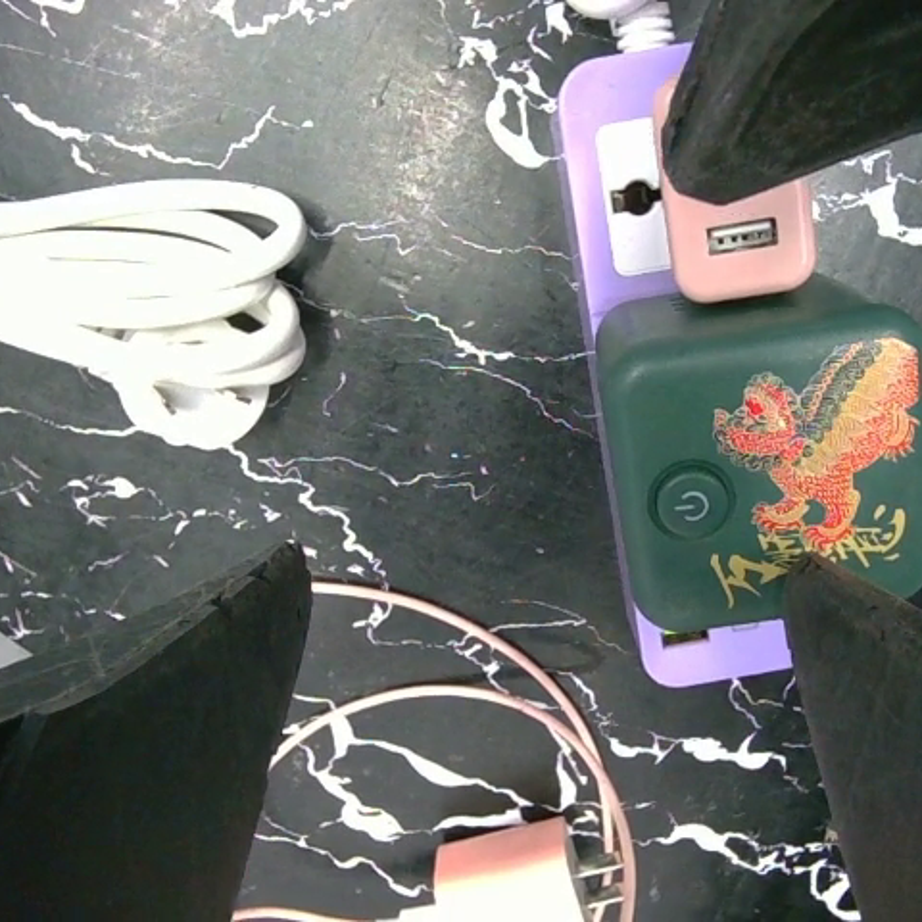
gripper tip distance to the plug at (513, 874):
14.6cm.
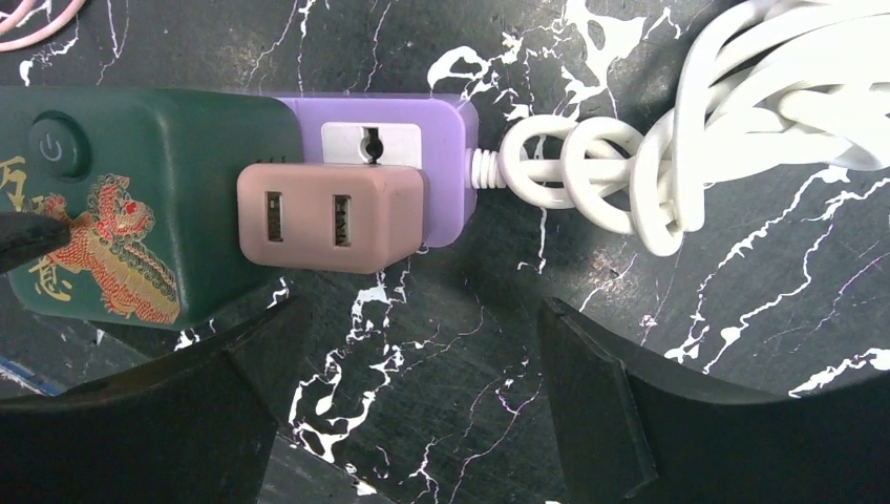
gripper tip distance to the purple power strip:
6.2cm.
